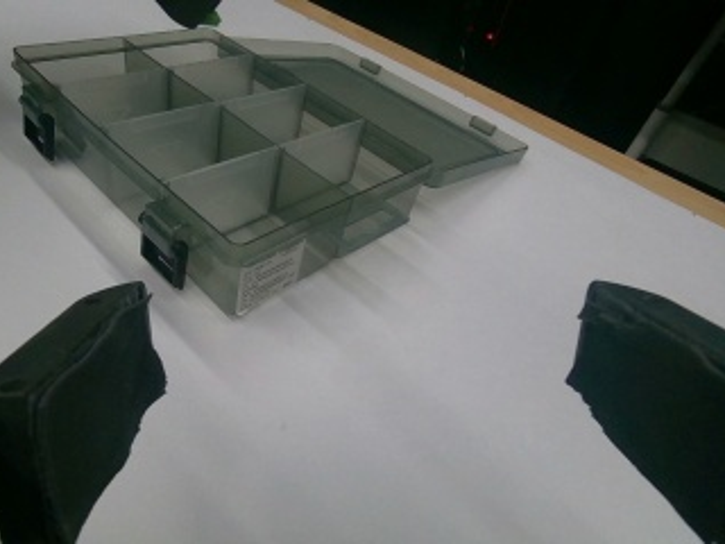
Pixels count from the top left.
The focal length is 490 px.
For this image, determine the depth of the point at column 273, row 168. [metres] Answer in a sentence. -> That's 0.237 m.
How far from the camera would you say the point at column 225, row 427 is (metres)? Answer in a sentence. -> The camera is 0.170 m from the point at column 225, row 427.
Please estimate how far the point at column 560, row 411 lies from the point at column 225, row 427. [metres] Answer in a sentence. -> The distance is about 0.138 m.
